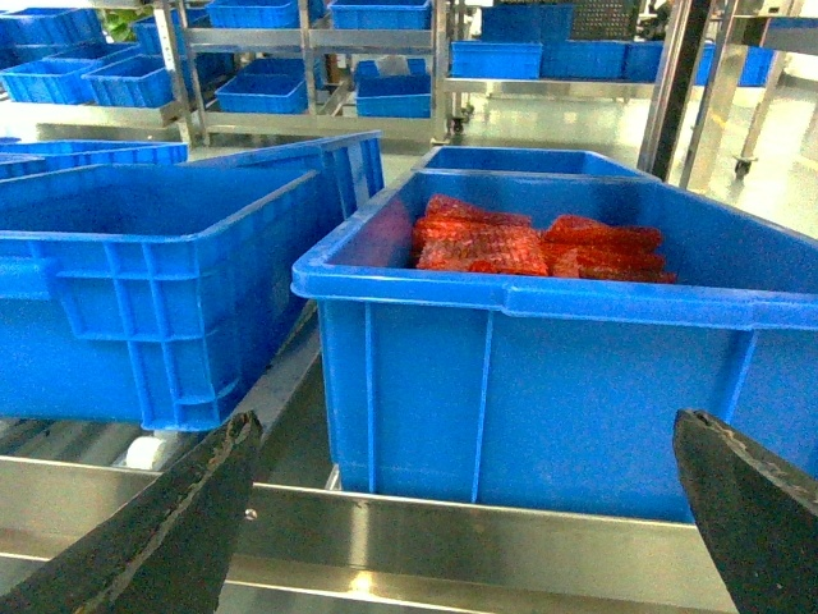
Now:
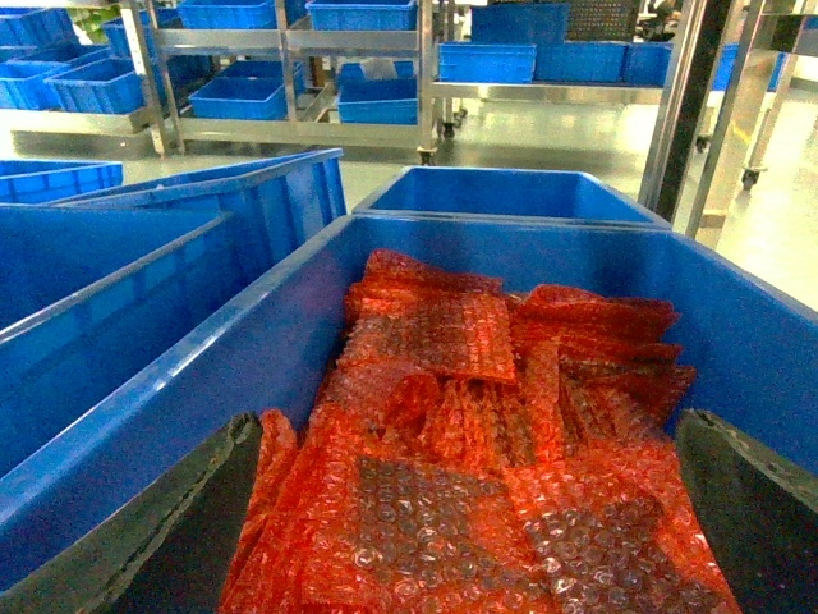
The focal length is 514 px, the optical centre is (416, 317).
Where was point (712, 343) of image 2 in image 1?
[687, 252]
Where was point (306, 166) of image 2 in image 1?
[358, 142]
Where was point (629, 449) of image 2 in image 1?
hidden
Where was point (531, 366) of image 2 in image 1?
[556, 269]
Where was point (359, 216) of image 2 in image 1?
[420, 172]
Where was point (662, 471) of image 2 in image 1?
hidden
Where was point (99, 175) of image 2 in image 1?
[170, 153]
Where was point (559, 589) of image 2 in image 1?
hidden
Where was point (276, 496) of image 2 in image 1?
hidden
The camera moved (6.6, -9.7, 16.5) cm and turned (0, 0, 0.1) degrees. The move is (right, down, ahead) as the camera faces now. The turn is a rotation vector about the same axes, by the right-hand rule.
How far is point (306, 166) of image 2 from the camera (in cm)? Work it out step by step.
Same point in image 1: (358, 142)
Lens distortion: small
Corrected for the turn = (358, 142) rotated by (0, 0, -0.1) degrees = (358, 142)
Disparity in x = 358 - 306 = 52 px
Pixels from centre = 358 - 416 = -58 px
Depth = (focal length * move right - pixels from centre * move ahead) / disparity = (514 * 6.6 - (-58) * 16.5) / 52 = (3392.4 - (-957)) / 52 = 4349.4 / 52 = 83.6 cm
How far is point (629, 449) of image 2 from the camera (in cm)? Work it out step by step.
Same point in image 1: hidden, so can't triangulate
Depth: about 29.9 cm
